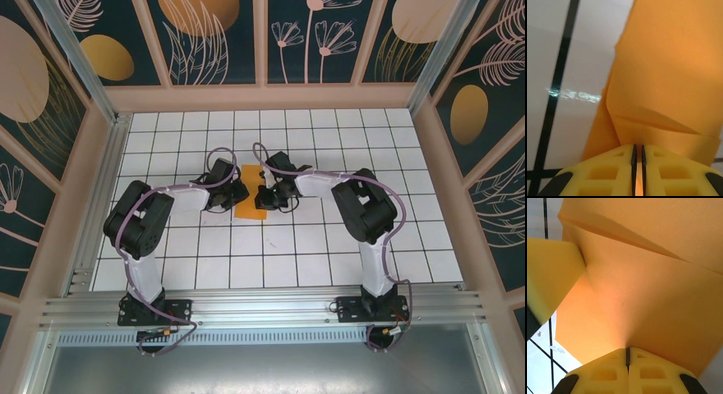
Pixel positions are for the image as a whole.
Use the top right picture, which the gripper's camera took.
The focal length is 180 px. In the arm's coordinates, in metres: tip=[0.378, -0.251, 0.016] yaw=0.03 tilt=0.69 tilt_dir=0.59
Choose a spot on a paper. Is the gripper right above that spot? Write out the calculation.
Paper: pixel (683, 57)
Going straight down, the gripper lands at: (632, 148)
Error right in the image ≈ 0.038 m
Error up in the image ≈ 0.050 m
Image right, in the arm's axes = (cos(yaw), sin(yaw)) = (cos(0.03), sin(0.03)) = (1.000, 0.030)
Image up, in the arm's axes = (-sin(yaw), cos(yaw)) = (-0.030, 1.000)
Move = error right × image right + error up × image up = 0.038 × (1.000, 0.030) + 0.050 × (-0.030, 1.000) = (0.036, 0.051) m
Goal = tip + move = (0.378, -0.251) + (0.036, 0.051) = (0.414, -0.200) m
Length of the move = √(0.036² + 0.051²) = 0.062 m
Lined up (within 0.02 m)? 0.062 ≥ 0.02, so no
